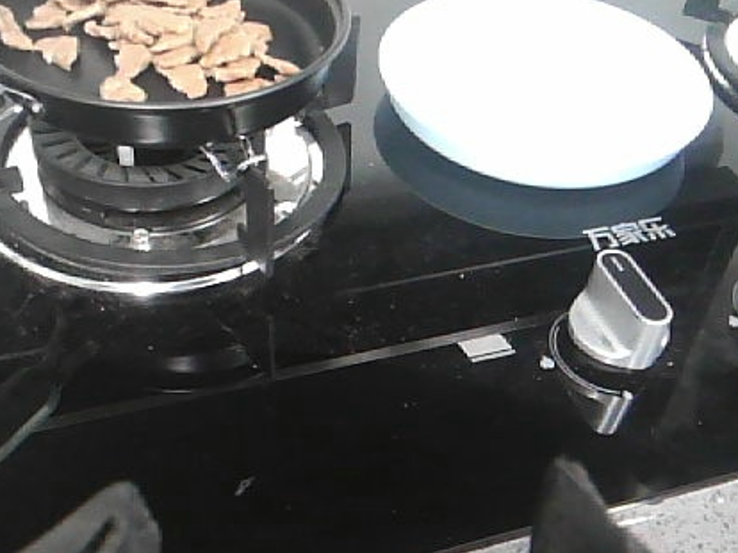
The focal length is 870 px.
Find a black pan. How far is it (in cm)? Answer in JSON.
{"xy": [300, 2], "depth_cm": 42.0}
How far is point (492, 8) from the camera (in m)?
0.548
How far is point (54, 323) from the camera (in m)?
0.373
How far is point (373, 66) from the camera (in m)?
0.527
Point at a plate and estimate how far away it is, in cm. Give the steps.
Position in the image: (542, 88)
Endpoints: (387, 88), (710, 88)
Size in pixels = 710 − 387 = 323 px
Physical size ≈ 17.9 cm
Distance = focal length × physical size ÷ size in pixels = 870 × 17.9 ÷ 323 = 48.2 cm
